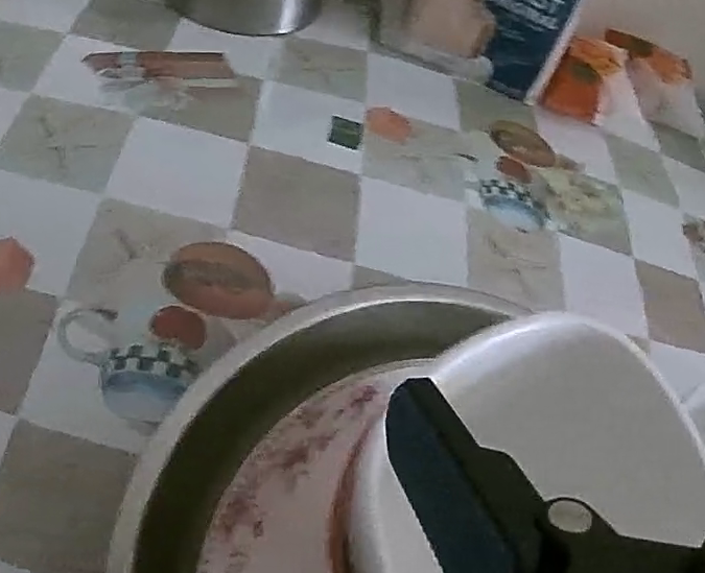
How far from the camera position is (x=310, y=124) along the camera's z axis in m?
0.373

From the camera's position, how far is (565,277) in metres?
0.374

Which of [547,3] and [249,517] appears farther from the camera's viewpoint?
[547,3]

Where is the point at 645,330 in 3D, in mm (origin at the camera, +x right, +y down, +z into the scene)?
(188, 31, 375)

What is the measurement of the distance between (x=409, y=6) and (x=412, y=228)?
0.532 feet

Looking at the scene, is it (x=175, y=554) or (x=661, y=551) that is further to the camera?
(x=175, y=554)

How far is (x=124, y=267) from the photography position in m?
0.285

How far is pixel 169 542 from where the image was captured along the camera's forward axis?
182 millimetres

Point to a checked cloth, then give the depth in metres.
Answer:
(67, 167), 0.302 metres

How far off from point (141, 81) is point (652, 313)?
0.352 meters

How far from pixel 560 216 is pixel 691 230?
140 millimetres

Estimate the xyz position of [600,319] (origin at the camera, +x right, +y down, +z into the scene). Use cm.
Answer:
(15.1, 2.3, 36.6)

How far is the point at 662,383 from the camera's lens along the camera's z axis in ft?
0.585

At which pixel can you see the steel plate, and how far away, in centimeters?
[172,501], 18.7 centimeters

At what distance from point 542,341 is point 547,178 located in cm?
26.7

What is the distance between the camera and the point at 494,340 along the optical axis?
167 millimetres

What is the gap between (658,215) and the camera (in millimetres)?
440

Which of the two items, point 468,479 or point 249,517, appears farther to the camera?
point 249,517

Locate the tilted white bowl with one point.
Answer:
(570,438)

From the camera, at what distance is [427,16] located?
407mm
